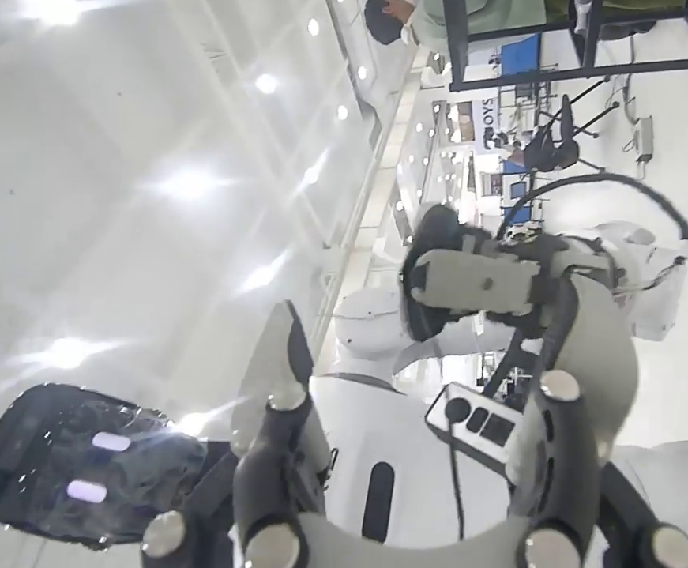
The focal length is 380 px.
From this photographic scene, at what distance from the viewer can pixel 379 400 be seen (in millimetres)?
421

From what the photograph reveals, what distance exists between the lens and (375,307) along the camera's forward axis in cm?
56.9

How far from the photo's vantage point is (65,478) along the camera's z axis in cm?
40.5

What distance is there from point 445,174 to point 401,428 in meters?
5.711

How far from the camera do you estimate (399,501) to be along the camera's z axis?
34.1 cm

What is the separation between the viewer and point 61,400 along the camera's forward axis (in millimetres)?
448

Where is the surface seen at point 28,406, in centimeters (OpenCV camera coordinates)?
(-34.7, 13.4, 43.2)

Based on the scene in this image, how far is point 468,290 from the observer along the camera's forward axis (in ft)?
0.582

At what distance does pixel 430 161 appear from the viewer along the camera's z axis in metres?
5.588

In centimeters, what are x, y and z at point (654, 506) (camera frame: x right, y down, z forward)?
(30.8, 22.3, 30.9)

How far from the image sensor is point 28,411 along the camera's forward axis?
0.429m

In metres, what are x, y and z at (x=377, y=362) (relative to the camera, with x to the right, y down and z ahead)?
(0.054, 0.117, 0.547)

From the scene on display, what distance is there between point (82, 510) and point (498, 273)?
1.575 feet

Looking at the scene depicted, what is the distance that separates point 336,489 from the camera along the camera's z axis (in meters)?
0.338
